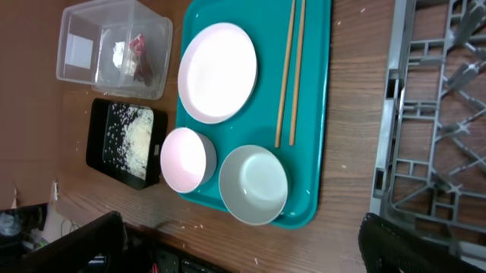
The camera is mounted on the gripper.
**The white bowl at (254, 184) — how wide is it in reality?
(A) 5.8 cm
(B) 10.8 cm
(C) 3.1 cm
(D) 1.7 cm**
B

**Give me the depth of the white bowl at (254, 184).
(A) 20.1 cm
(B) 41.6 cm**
B

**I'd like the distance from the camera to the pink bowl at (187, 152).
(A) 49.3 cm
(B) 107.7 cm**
A

